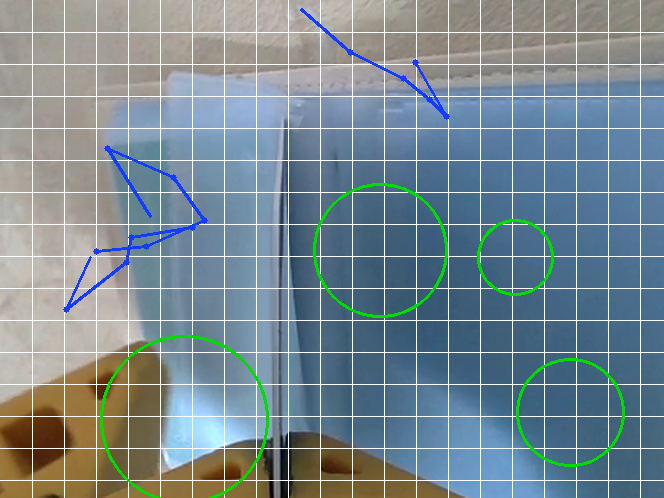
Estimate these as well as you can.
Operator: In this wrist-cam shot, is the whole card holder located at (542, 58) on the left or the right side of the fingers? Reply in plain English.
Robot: I'm going with right.
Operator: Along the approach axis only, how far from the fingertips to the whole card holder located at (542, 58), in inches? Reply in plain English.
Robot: Estimated 0.8 inches.
